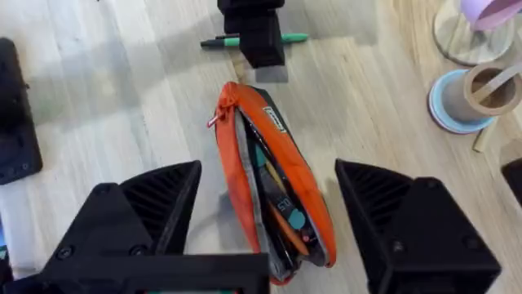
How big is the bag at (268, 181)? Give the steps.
Physical span: about 21.2 cm
Edge pixels: (227, 83), (302, 259)
Span in the image = sqrt((302 - 227)^2 + (259 - 83)^2) = 191 px
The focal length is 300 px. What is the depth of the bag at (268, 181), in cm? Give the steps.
Distance from the camera = focal length * physical span / span in the image = 300 * 21.2 / 191 = 33.3 cm
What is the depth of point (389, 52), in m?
0.398
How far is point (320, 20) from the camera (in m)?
0.410
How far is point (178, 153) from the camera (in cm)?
39.6
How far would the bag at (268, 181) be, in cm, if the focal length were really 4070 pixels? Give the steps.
Distance from the camera = focal length * physical span / span in the image = 4070 * 21.2 / 191 = 451.7 cm
